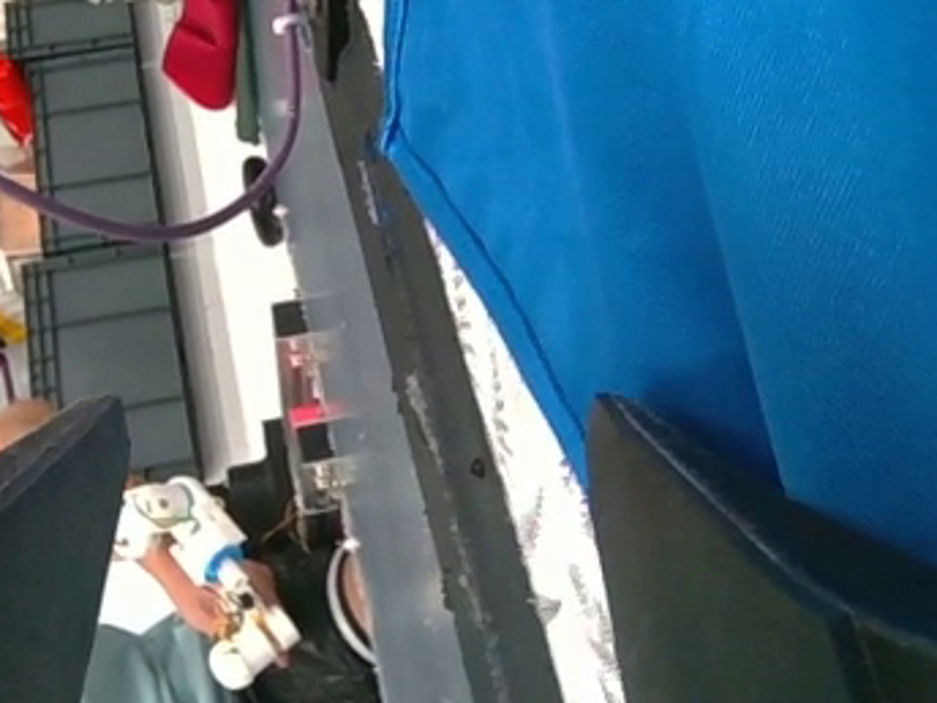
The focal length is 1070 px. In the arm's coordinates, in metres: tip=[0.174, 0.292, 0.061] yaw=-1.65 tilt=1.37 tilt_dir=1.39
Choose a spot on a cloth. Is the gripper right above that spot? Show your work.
Cloth: pixel (799, 23)
Spot straight below the gripper: (656, 367)
Gap right in the picture: about 0.013 m
Gap up in the picture: about 0.065 m
Picture right, in the arm's axes = (cos(yaw), sin(yaw)) = (cos(-1.65), sin(-1.65)) = (-0.079, -0.997)
Picture up, in the arm's axes = (-sin(yaw), cos(yaw)) = (0.997, -0.079)
Move = gap right * picture right + gap up * picture up = 0.013 * (-0.079, -0.997) + 0.065 * (0.997, -0.079) = (0.064, -0.018) m
New position = tip + move = (0.174, 0.292) + (0.064, -0.018) = (0.238, 0.274) m
Length of the move = sqrt(0.064^2 + (-0.018)^2) = 0.066 m
Lined up (within 0.02 m)? 0.066 >= 0.02, so no
